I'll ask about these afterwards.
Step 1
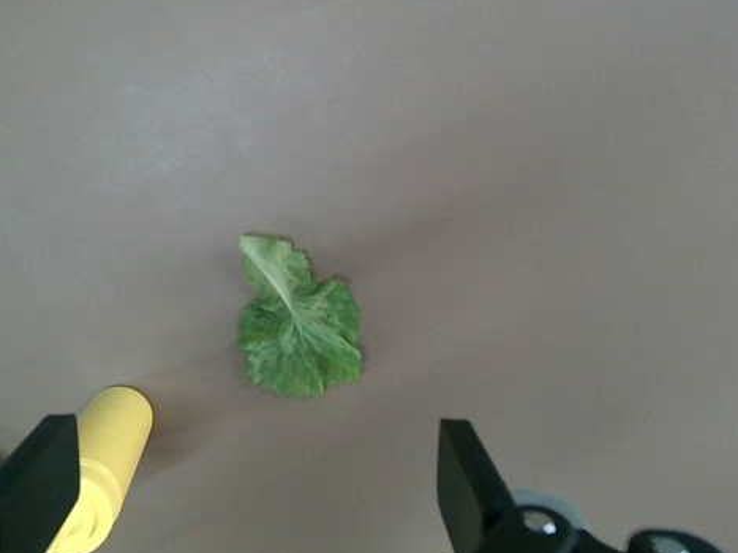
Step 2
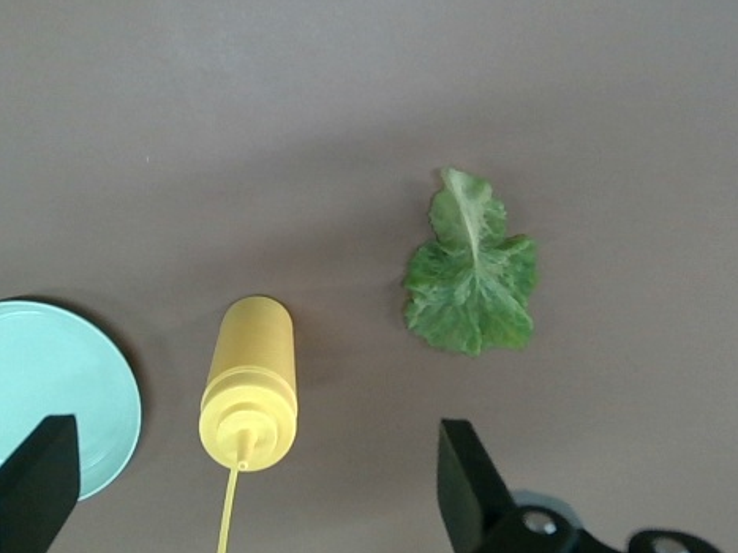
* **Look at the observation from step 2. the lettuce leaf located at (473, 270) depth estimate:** 51.7 centimeters
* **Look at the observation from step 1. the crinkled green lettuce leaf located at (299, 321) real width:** 11.1 centimeters
